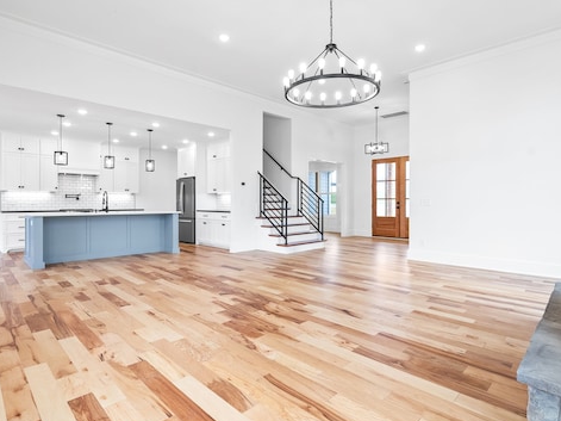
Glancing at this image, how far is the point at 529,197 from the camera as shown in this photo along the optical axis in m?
4.83

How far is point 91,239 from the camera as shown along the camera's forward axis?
243 inches

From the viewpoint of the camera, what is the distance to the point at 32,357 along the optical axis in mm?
2323

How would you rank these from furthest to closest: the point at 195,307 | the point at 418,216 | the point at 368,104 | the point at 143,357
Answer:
the point at 368,104 → the point at 418,216 → the point at 195,307 → the point at 143,357

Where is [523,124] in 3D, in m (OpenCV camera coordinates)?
(3.64, -1.29, 4.84)

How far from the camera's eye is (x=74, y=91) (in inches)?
186

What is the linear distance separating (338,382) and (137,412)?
3.73ft

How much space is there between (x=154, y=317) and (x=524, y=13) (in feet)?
18.9

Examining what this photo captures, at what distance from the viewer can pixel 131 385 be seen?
6.47ft

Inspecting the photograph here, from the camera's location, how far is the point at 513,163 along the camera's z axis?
16.2 feet

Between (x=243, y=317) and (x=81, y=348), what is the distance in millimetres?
1302

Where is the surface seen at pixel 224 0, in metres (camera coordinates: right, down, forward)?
(-0.68, -2.56, 3.87)

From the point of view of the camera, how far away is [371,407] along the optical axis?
70.6 inches

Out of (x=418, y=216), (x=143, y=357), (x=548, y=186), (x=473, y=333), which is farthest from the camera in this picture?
(x=418, y=216)

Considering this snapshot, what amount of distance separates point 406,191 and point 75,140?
29.9 ft

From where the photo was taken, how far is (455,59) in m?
5.38

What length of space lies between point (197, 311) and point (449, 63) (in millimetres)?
5580

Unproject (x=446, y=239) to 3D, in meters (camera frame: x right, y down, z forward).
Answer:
(2.86, 0.48, 5.65)

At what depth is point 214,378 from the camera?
6.75 feet

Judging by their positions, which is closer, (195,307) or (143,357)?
(143,357)

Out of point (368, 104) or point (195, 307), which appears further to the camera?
point (368, 104)

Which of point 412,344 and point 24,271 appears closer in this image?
point 412,344

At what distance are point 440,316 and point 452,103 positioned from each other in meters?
3.98
